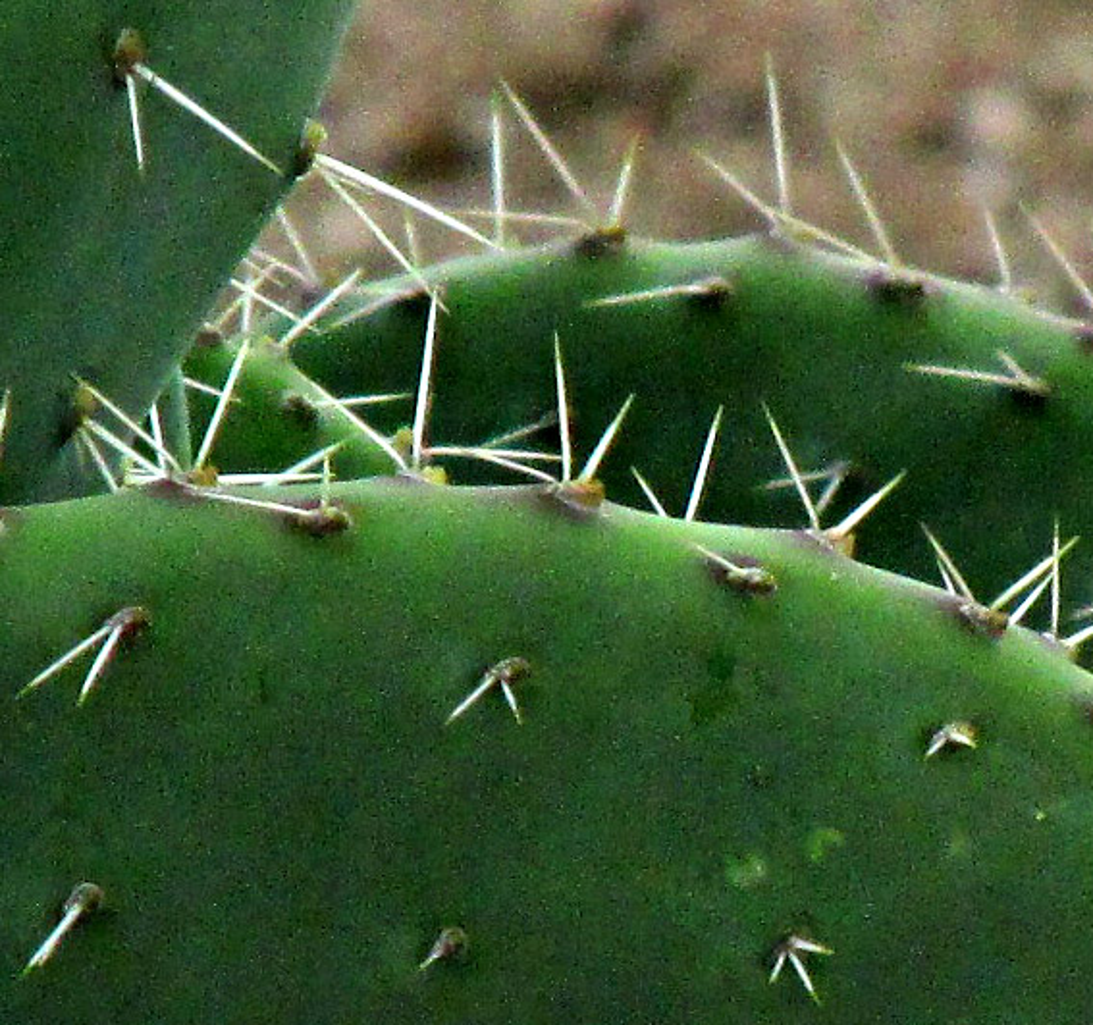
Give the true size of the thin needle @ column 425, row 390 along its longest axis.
approx. 30 millimeters
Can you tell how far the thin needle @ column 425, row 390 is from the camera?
approx. 609 millimeters
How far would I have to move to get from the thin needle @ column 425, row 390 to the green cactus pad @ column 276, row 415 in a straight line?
approx. 78 millimeters
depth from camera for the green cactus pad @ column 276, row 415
approx. 680 millimeters
